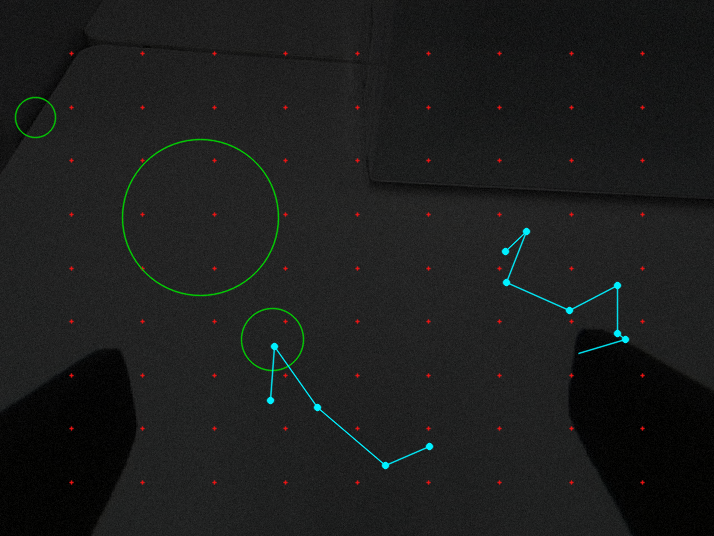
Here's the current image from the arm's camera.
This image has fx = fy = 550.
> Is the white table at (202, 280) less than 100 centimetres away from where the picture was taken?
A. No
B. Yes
B.
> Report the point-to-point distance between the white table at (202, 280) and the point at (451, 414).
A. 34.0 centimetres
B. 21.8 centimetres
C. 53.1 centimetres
B.
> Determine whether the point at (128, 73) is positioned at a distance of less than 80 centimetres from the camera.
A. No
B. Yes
B.
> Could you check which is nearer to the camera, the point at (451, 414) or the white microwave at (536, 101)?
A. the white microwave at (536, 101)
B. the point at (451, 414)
B.
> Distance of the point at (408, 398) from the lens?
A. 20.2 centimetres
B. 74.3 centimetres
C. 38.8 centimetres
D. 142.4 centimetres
C.
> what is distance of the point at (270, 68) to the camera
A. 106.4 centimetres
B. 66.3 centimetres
B.
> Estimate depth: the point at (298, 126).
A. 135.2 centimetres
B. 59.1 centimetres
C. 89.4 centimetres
B.
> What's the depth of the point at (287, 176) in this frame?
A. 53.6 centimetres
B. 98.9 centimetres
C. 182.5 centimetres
A.
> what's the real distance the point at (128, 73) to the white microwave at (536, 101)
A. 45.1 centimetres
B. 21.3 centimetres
A.
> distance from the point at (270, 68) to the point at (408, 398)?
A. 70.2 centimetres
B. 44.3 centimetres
B.
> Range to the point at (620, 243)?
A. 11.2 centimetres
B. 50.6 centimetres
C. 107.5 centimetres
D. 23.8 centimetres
B.
